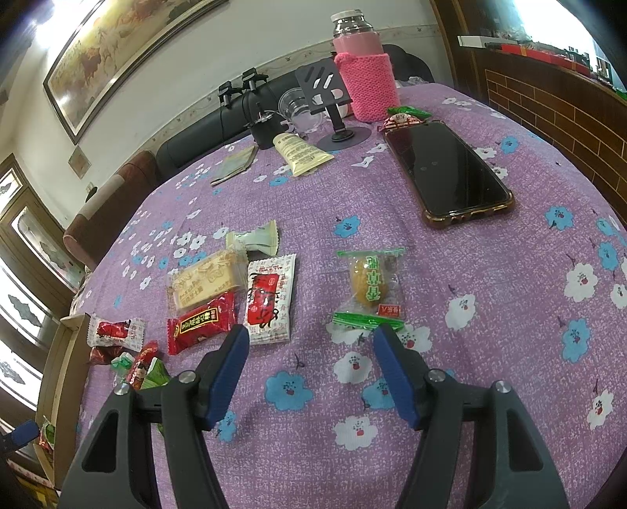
> distance camera pixel (254, 281)
Measure in m. Digits only.
0.171
> What depth would a depth sensor at the camera report for pixel (227, 441), in m? Digits only.
0.109
> From the camera, how far is pixel (322, 170), in m? Digits only.
0.262
> Is pixel (142, 318) nearer the camera than pixel (420, 433) is? Reply YES or NO.
NO
> What's the distance to pixel (188, 288) from the camera position, in m? Digits only.
0.196
> Quick one: depth of pixel (438, 89), in m? Digits only.
0.319
